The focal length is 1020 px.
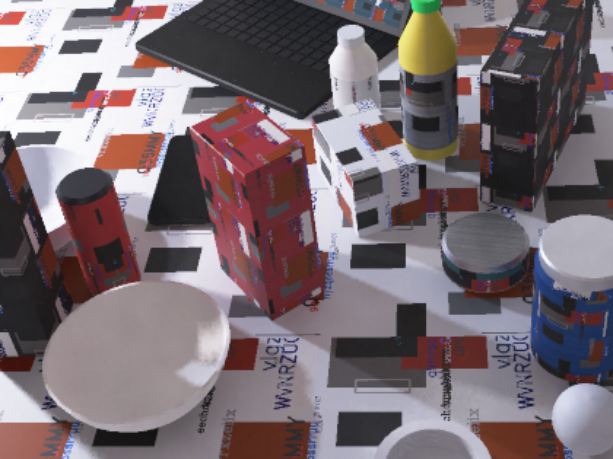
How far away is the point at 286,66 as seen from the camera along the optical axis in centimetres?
128.6

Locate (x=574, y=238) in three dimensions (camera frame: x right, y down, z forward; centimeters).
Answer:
(22.1, 0.7, 83.4)

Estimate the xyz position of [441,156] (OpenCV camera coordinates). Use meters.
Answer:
(0.151, -0.082, 1.131)

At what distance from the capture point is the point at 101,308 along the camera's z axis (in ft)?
3.134

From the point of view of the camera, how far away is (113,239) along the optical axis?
0.974 meters

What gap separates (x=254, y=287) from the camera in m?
0.975

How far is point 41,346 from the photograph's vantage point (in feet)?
3.177

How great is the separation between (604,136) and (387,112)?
254 millimetres

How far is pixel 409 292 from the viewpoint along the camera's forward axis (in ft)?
3.241

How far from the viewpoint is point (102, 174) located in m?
0.959

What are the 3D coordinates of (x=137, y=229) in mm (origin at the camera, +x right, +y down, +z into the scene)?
(-181, 0, 1101)

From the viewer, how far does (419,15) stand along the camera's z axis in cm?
103.2

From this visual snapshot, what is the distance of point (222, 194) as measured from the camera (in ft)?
3.045
